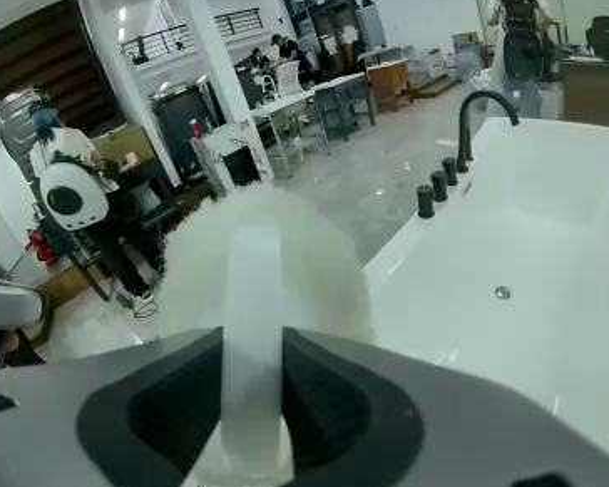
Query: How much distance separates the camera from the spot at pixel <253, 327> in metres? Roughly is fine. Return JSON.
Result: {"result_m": 0.1}
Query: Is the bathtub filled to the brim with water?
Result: No, the bathtub looks empty.
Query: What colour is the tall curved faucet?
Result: It is black.
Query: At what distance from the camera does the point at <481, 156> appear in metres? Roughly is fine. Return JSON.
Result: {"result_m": 0.9}
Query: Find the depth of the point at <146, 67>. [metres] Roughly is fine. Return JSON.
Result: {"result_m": 4.9}
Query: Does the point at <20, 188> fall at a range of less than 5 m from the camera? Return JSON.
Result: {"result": true}
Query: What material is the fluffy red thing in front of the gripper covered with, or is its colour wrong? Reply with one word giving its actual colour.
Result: White
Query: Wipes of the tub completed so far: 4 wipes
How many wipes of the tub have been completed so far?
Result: 4 wipes
